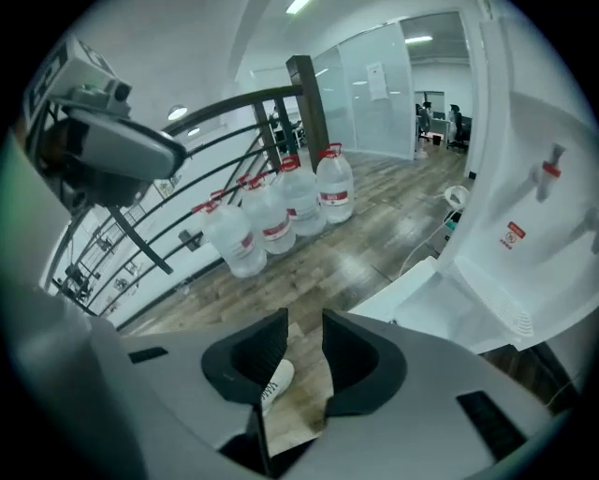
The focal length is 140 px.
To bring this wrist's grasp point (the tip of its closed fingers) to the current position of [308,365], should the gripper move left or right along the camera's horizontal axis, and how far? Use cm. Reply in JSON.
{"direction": "right", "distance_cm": 3.4}

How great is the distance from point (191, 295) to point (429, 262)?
1.322m

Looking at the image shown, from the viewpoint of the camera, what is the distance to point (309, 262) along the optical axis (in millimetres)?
852

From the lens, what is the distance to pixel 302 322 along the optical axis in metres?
0.599

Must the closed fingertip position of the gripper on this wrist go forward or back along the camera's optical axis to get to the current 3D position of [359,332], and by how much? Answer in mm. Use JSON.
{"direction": "back", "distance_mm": 40}

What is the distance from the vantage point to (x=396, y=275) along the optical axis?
644 mm

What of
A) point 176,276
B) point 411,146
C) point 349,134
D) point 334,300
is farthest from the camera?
point 349,134

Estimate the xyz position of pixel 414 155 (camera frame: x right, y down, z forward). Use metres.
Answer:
(1.923, -1.471, 1.807)

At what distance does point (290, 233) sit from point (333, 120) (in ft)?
11.022

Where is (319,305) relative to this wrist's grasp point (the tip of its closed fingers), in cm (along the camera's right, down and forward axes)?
(9.4, 25.7, 53.9)

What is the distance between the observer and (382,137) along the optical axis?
2.068 m

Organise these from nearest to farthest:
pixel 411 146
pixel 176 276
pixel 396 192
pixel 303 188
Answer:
1. pixel 303 188
2. pixel 176 276
3. pixel 396 192
4. pixel 411 146

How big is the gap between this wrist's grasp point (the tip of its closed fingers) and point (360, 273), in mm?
698

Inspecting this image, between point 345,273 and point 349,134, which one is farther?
point 349,134

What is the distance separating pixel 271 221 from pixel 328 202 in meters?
0.436

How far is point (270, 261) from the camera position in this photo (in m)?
0.936

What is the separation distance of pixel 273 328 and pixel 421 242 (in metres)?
1.018

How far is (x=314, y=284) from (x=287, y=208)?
1.616ft

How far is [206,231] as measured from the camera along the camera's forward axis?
0.666 metres

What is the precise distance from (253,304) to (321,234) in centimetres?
63.9

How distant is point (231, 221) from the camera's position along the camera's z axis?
69.5cm

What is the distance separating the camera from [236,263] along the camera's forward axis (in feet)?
2.730

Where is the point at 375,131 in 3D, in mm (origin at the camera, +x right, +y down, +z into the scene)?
(1406, -2078, 2098)

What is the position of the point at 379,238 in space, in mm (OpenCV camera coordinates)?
(507, -16, 850)

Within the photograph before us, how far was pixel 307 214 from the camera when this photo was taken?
91.5 centimetres

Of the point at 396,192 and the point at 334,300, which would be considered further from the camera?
the point at 396,192

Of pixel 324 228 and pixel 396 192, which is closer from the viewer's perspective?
pixel 324 228
